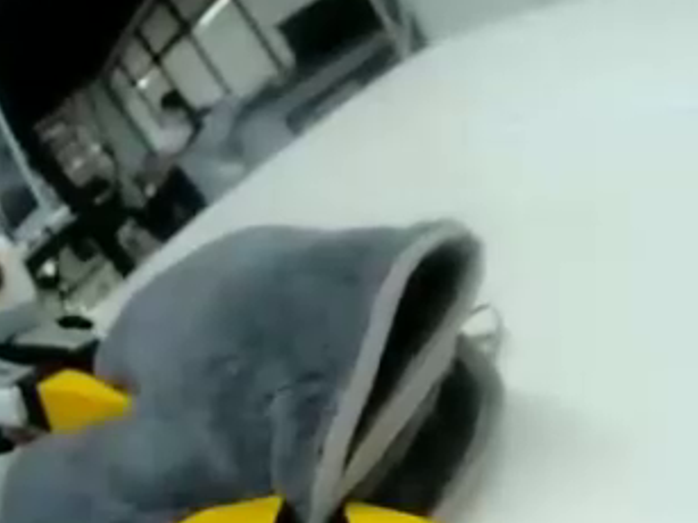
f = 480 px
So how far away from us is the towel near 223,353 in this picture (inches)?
6 inches
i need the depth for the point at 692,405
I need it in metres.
0.11 metres
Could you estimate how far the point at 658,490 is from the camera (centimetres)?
10 centimetres
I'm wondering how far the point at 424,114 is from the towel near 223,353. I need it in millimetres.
444 millimetres
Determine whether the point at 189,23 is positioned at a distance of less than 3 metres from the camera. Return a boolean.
false
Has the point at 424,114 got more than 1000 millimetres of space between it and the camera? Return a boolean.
false
